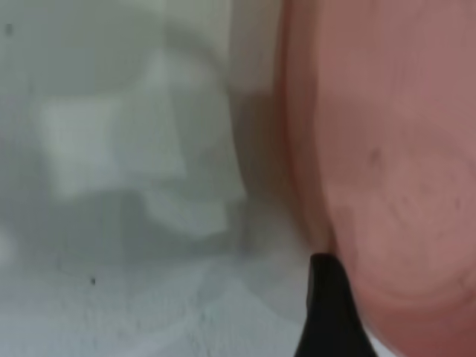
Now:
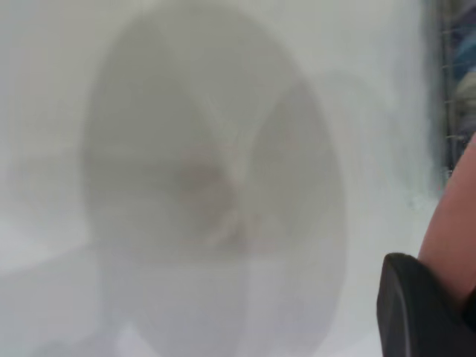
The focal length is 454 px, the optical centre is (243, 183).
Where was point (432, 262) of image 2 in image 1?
moved
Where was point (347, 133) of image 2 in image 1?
out of view
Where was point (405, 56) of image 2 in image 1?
out of view
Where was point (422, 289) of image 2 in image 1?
on the gripper
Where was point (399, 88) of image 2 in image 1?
out of view
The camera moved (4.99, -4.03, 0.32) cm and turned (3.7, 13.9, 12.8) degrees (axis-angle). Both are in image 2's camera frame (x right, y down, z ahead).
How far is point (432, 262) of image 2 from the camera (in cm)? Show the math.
In image 1: it moved, so can't triangulate
Depth ≈ 11.2 cm
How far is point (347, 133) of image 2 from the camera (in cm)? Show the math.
In image 1: out of view, so can't triangulate
Depth ≈ 31.4 cm
